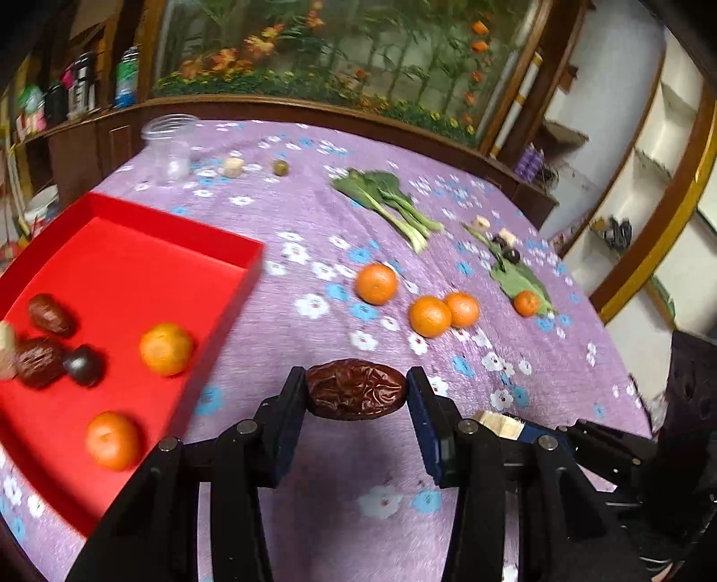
Not the length, the width: how wide is the orange near column 429, row 316? Answer: approx. 3.3 cm
Who's closer to the camera, the orange near column 429, row 316 or the dark round fruit near column 511, row 255? Answer: the orange
Now determine: the red tray or the brown wrinkled date near column 344, row 388, which is farther from the camera? Answer: the red tray
